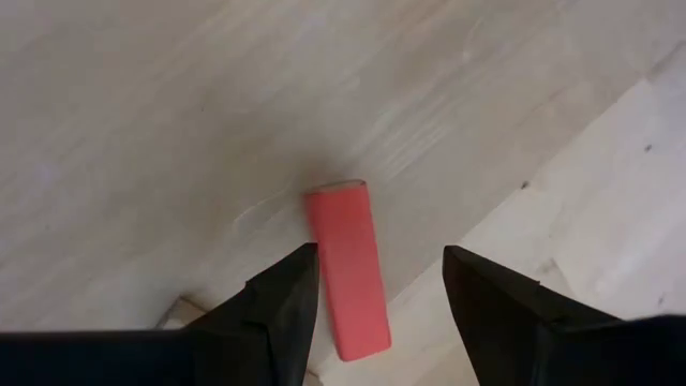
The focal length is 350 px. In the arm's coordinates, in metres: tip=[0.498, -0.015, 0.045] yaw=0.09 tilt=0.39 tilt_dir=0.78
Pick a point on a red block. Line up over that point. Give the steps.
Red block: at (345, 267)
Spot straight below the gripper: (348, 233)
Error right in the picture ≈ -0.001 m
Error up in the picture ≈ -0.015 m
Picture right, in the arm's axes = (cos(yaw), sin(yaw)) = (cos(0.09), sin(0.09)) = (0.996, 0.090)
Picture up, in the arm's axes = (-sin(yaw), cos(yaw)) = (-0.090, 0.996)
Move = error right × picture right + error up × picture up = -0.001 × (0.996, 0.090) + (-0.015) × (-0.090, 0.996) = (0.000, -0.015) m
New position = tip + move = (0.498, -0.015) + (0.000, -0.015) = (0.498, -0.030) m
Distance to move = √(0.000² + (-0.015)²) = 0.015 m
Lined up before moving (within 0.02 m)? 0.015 < 0.02, so yes
